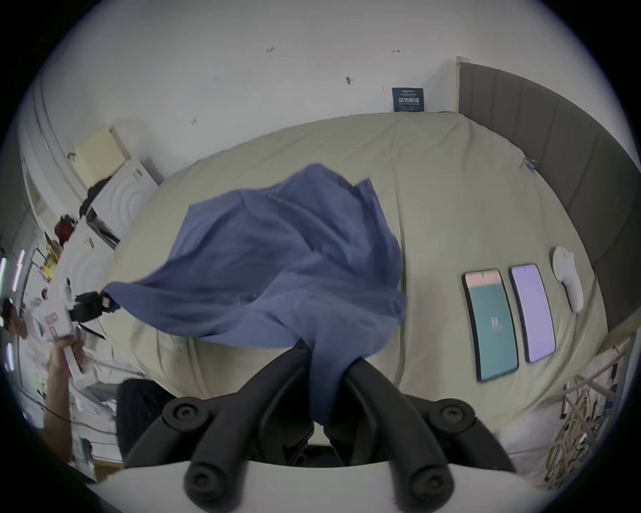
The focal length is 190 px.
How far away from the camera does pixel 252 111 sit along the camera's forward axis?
845 millimetres

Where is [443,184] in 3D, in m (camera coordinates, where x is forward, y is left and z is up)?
(0.347, -0.276, 0.163)

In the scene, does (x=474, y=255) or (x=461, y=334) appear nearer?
(x=461, y=334)

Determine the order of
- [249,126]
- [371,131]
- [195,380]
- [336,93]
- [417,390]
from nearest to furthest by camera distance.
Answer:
[417,390] → [195,380] → [371,131] → [336,93] → [249,126]

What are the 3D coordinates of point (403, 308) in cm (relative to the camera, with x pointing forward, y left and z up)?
(23.8, -11.3, -7.1)

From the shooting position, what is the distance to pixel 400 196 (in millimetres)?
357

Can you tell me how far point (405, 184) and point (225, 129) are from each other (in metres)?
1.162

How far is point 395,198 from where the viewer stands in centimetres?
35.8

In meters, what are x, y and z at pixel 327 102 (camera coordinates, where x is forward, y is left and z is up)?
(0.799, -0.036, 0.830)

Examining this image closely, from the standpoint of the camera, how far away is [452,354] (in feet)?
0.633

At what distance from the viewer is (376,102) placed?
76.9 cm

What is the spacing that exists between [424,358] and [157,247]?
797 millimetres

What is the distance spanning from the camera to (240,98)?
30.35 inches

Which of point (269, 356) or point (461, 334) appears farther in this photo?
point (269, 356)

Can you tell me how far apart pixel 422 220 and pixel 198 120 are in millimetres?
1389

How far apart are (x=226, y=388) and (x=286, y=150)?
71.6 cm

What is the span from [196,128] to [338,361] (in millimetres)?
1477

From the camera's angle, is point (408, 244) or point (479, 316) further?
point (408, 244)

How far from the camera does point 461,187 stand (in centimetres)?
32.9

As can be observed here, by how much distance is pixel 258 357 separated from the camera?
10.09 inches

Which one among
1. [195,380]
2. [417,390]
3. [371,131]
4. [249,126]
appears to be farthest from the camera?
[249,126]

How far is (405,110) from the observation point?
0.772m

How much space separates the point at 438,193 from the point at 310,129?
654mm
